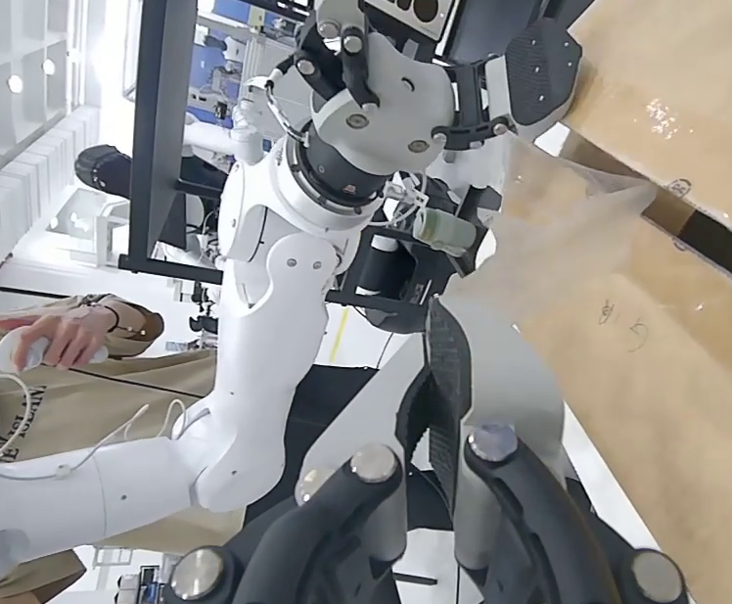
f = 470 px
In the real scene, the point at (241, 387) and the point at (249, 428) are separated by 0.055 m, point to point.
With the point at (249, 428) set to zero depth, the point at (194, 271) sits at 0.339 m.
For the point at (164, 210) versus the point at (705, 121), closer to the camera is the point at (705, 121).
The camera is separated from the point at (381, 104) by 0.247 m.
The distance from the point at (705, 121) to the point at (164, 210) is 0.800 m.
